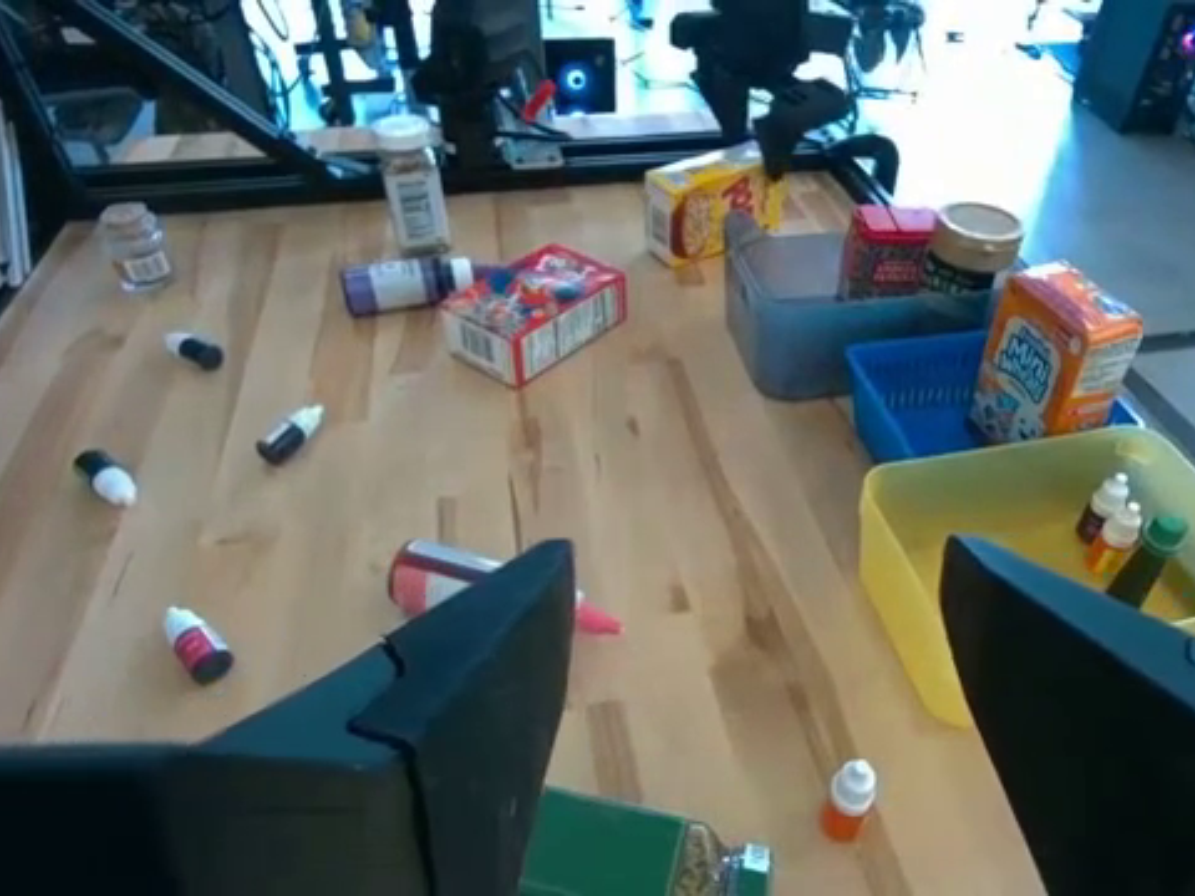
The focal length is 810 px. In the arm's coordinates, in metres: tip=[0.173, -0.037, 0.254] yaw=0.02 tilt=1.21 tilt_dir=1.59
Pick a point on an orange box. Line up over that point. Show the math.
Orange box: at (1066, 332)
Going straight down, the gripper lands: below the image
Offset right in the image ≈ 0.189 m
Offset up in the image ≈ 0.299 m
Image right, in the arm's axes = (cos(yaw), sin(yaw)) = (cos(0.02), sin(0.02)) = (1.000, 0.020)
Image up, in the arm's axes = (-sin(yaw), cos(yaw)) = (-0.020, 1.000)
Move = offset right × image right + offset up × image up = 0.189 × (1.000, 0.020) + 0.299 × (-0.020, 1.000) = (0.183, 0.303) m
Goal = tip + move = (0.173, -0.037) + (0.183, 0.303) = (0.356, 0.266) m
Distance to move = √(0.183² + 0.303²) = 0.354 m
Lined up to begin with (within 0.02 m)? 0.354 ≥ 0.02, so no
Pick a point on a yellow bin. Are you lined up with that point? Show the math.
Yellow bin: at (1007, 494)
Going straight down, the gripper lands: below the image
Offset right in the image ≈ 0.164 m
Offset up in the image ≈ 0.255 m
Image right, in the arm's axes = (cos(yaw), sin(yaw)) = (cos(0.02), sin(0.02)) = (1.000, 0.020)
Image up, in the arm's axes = (-sin(yaw), cos(yaw)) = (-0.020, 1.000)
Move = offset right × image right + offset up × image up = 0.164 × (1.000, 0.020) + 0.255 × (-0.020, 1.000) = (0.159, 0.258) m
Goal = tip + move = (0.173, -0.037) + (0.159, 0.258) = (0.332, 0.221) m
Distance to move = √(0.159² + 0.258²) = 0.303 m
Lined up (within 0.02 m)? 0.303 ≥ 0.02, so no
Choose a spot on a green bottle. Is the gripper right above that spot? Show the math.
Green bottle: at (1166, 533)
Going straight down, the gripper lands: below the image
Offset right in the image ≈ 0.226 m
Offset up in the image ≈ 0.206 m
Image right, in the arm's axes = (cos(yaw), sin(yaw)) = (cos(0.02), sin(0.02)) = (1.000, 0.020)
Image up, in the arm's axes = (-sin(yaw), cos(yaw)) = (-0.020, 1.000)
Move = offset right × image right + offset up × image up = 0.226 × (1.000, 0.020) + 0.206 × (-0.020, 1.000) = (0.222, 0.211) m
Goal = tip + move = (0.173, -0.037) + (0.222, 0.211) = (0.395, 0.174) m
Distance to move = √(0.222² + 0.211²) = 0.306 m
Lined up (within 0.02 m)? 0.306 ≥ 0.02, so no
